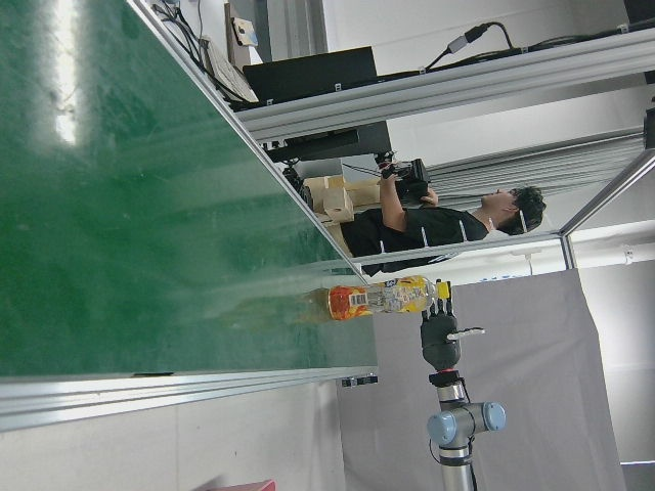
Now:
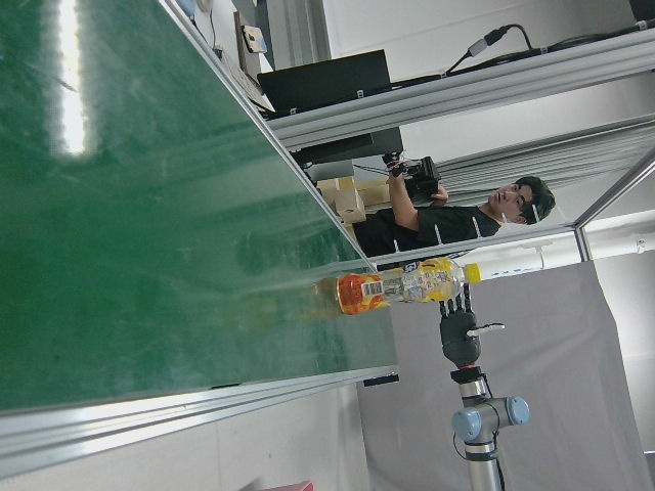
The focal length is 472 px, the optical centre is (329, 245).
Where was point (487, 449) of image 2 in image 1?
[461, 454]
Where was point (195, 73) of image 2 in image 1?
[139, 47]
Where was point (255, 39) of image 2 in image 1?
[245, 32]
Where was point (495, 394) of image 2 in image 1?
[473, 399]
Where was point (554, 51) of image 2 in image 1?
[534, 51]
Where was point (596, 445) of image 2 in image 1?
[573, 454]
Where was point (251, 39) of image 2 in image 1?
[241, 32]
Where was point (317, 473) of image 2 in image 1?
[288, 472]
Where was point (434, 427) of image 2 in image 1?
[412, 430]
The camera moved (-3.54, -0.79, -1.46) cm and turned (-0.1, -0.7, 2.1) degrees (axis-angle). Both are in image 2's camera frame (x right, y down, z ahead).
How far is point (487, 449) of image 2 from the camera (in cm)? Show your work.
Match in image 1: (461, 454)
Lens distortion: small
Without the rotation = (461, 454) rotated by (0.1, 0.7, -2.1) degrees = (475, 449)
Parallax in x = 475 - 487 = -12 px
Pixels from centre = 475 - 329 = 146 px
Depth = (focal length × move right - pixels from centre × move ahead) / parallax = (472 × (-3.54) - 146 × (-1.46)) / (-12) = (-1670.88 - (-213.16)) / (-12) = -1457.72 / (-12) = 121.5 cm
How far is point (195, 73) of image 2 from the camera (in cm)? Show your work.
Match in image 1: (139, 47)
Lens distortion: small
Without the rotation = (139, 47) rotated by (0.1, 0.7, -2.1) degrees = (138, 54)
Parallax in x = 138 - 195 = -57 px
Pixels from centre = 138 - 329 = -191 px
Depth = (focal length × move right - pixels from centre × move ahead) / parallax = (472 × (-3.54) - (-191) × (-1.46)) / (-57) = (-1670.88 - 278.86) / (-57) = -1949.74 / (-57) = 34.2 cm
